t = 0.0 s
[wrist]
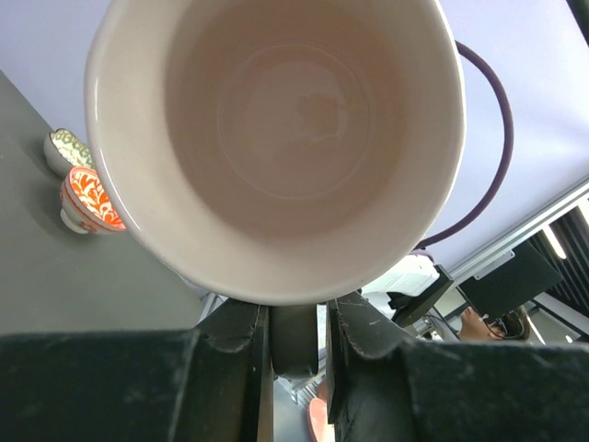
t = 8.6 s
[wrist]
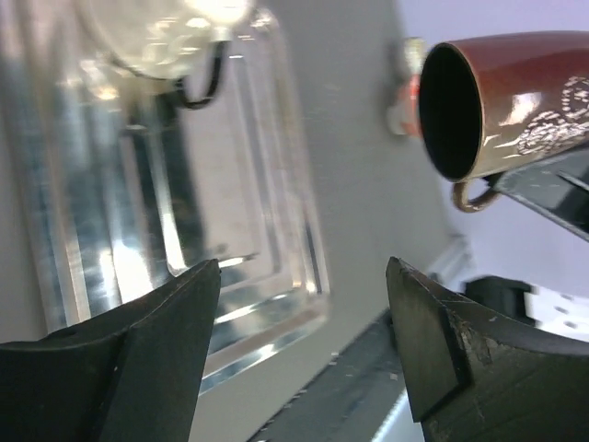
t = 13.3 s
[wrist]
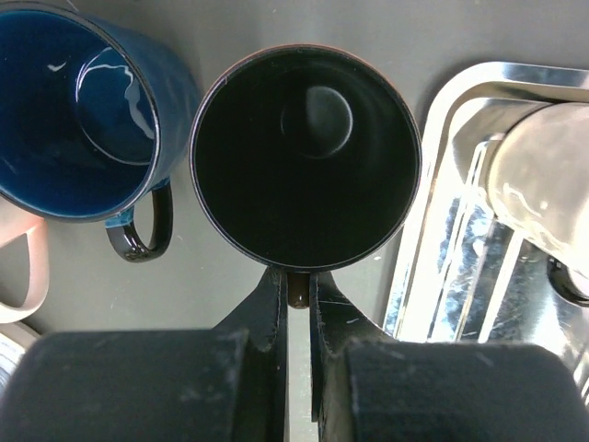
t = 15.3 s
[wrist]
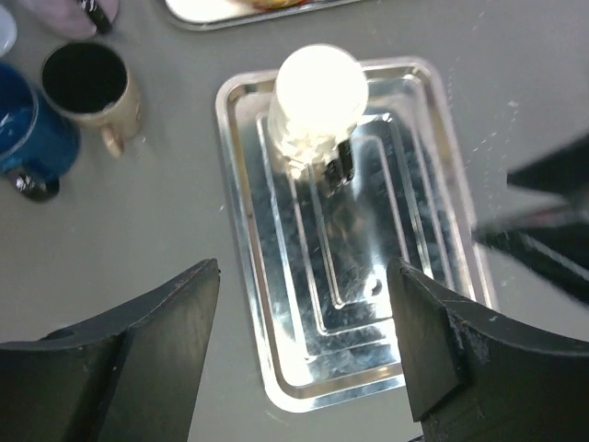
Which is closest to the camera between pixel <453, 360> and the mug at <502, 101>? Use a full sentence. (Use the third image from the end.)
Of pixel <453, 360> and the mug at <502, 101>, the one in front from the camera's view is pixel <453, 360>.

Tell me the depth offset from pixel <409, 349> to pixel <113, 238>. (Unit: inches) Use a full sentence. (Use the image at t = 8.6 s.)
The camera's distance to pixel <113, 238> is greater than its distance to pixel <409, 349> by 4.9 in.

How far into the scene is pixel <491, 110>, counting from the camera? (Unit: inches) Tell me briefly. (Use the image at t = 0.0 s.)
Along the camera's viewing axis, pixel <491, 110> is 29.1 in out.

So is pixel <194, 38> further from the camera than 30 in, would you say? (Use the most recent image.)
No.

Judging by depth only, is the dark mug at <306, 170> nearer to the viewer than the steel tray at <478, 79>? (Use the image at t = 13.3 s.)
Yes.

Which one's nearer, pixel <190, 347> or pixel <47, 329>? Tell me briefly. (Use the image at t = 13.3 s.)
Depth-wise, of pixel <190, 347> and pixel <47, 329>, the nearer is pixel <190, 347>.

